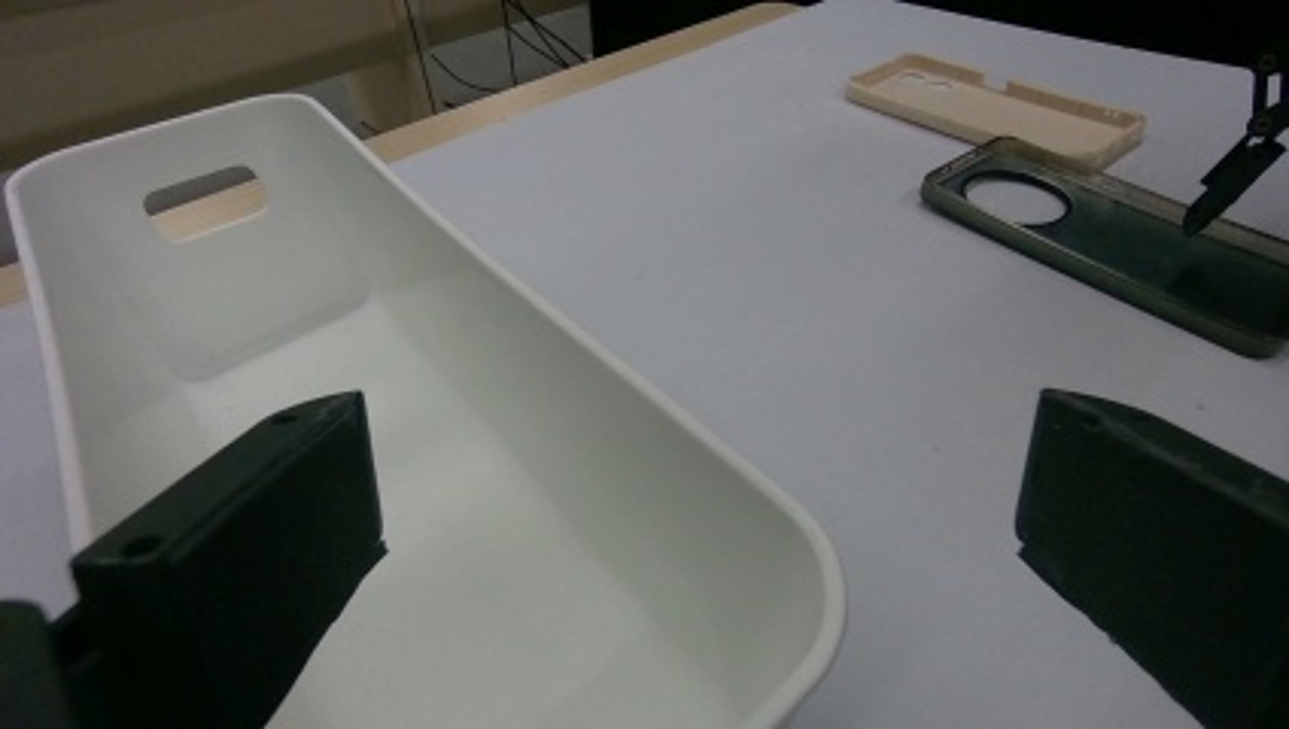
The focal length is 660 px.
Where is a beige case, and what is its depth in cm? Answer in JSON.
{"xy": [925, 89], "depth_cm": 45.3}
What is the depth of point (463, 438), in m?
0.250
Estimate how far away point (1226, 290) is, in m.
0.284
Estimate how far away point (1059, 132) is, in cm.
39.5
